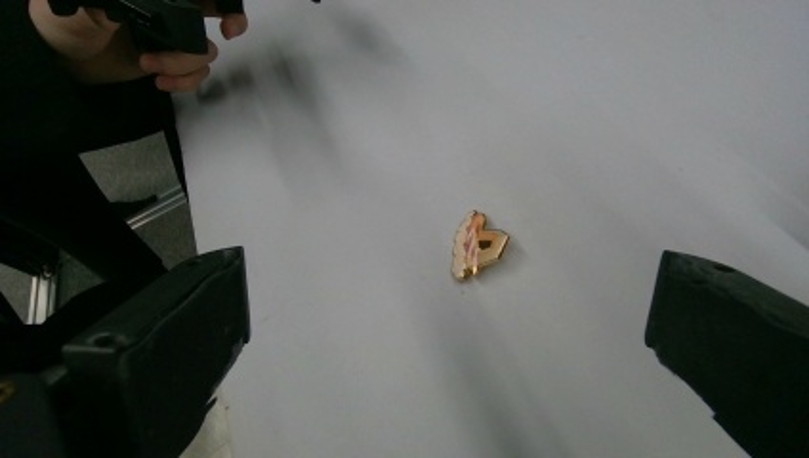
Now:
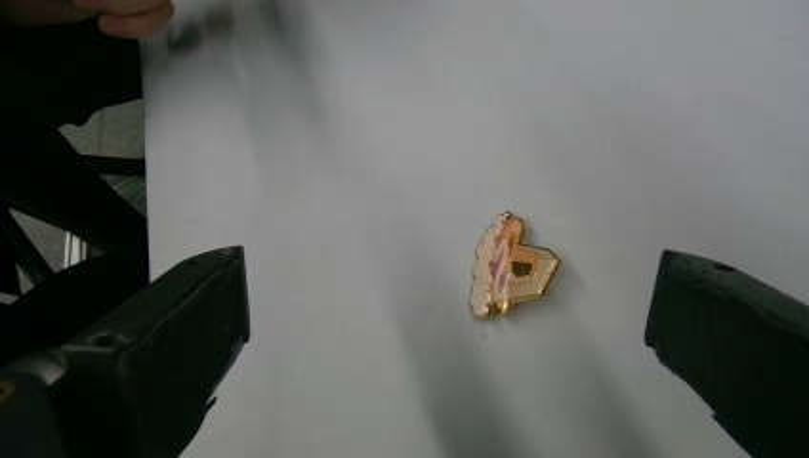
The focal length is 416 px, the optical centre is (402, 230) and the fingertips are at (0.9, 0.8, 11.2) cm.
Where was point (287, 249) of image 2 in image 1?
[310, 246]
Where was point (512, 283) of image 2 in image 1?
[479, 254]
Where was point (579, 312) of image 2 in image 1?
[524, 271]
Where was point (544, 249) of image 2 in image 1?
[499, 230]
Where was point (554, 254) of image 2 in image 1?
[505, 233]
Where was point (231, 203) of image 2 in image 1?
[263, 215]
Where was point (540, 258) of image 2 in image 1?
[497, 236]
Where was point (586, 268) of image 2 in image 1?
[528, 244]
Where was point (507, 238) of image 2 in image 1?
[475, 227]
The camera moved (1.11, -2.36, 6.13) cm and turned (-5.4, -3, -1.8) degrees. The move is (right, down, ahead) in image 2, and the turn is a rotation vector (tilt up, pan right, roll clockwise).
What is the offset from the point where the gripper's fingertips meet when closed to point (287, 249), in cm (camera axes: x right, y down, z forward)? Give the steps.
Same point in image 1: (310, 246)
Lens distortion: small
Corrected for the turn = (310, 246) rotated by (5.4, 3, 1.8) degrees = (333, 204)
Disparity in x = 333 - 287 = 46 px
Pixels from centre = 333 - 402 = -69 px
Depth = (focal length · move right - pixels from centre · move ahead) / disparity = (416 · 1.11 - (-69) · 6.13) / 46 = (461.76 - (-422.97)) / 46 = 884.73 / 46 = 19.2 cm
Right of the camera = (x - centre x) · depth / focal length = (287 - 402) · 19.2 / 416 = -5.3 cm
Down from the camera = (y - centre y) · depth / focal length = (249 - 230) · 19.2 / 416 = 0.9 cm
From the fingertips = (right, down, depth) - fingertips = (-5.3, 0.9, 19.2) - (0.9, 0.8, 11.2) = (-6.2, 0.1, 8.0) cm
Between the fingers? no
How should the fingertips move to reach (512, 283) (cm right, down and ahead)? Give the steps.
Same point in image 1: (479, 254)
Lens distortion: small
Corrected for the turn = (479, 254) rotated by (5.4, 3, 1.8) degrees = (501, 218)
Disparity in y = 218 - 283 = -65 px
Pixels from centre = 218 - 230 = -12 px
Depth = (focal length · move down - pixels from centre · move ahead) / disparity = (416 · (-2.36) - (-12) · 6.13) / (-65) = (-981.76 - (-73.56)) / (-65) = -908.2 / (-65) = 14.0 cm
Right of the camera = (x - centre x) · depth / focal length = (512 - 402) · 14.0 / 416 = 3.7 cm
Down from the camera = (y - centre y) · depth / focal length = (283 - 230) · 14.0 / 416 = 1.8 cm
From the fingertips = (right, down, depth) - fingertips = (3.7, 1.8, 14.0) - (0.9, 0.8, 11.2) = (2.8, 1.0, 2.8) cm
Between the fingers? no
